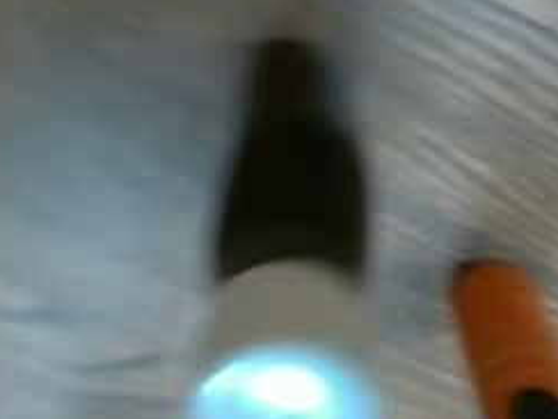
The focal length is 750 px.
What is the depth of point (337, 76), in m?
0.20
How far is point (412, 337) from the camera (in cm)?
23.9
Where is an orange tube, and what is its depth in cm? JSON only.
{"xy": [520, 362], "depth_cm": 18.8}
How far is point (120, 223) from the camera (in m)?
0.23
